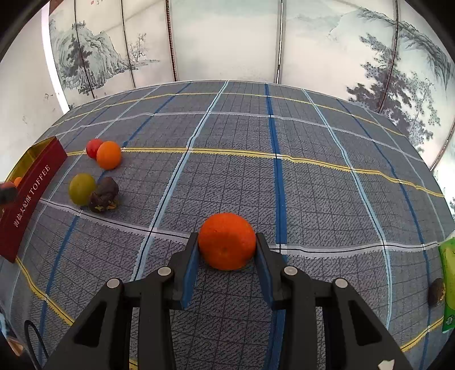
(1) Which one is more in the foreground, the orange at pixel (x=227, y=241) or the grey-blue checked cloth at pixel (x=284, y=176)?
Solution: The orange
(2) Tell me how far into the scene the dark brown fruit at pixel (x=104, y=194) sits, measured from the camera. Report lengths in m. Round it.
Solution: Roughly 0.13 meters
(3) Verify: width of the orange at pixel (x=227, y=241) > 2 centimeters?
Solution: Yes
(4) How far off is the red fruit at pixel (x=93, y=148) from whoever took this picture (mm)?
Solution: Roughly 192 millimeters
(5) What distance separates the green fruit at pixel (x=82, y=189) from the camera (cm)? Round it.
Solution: Roughly 13 centimeters
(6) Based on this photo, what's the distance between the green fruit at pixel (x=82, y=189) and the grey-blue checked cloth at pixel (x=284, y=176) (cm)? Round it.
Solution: Roughly 21 centimeters
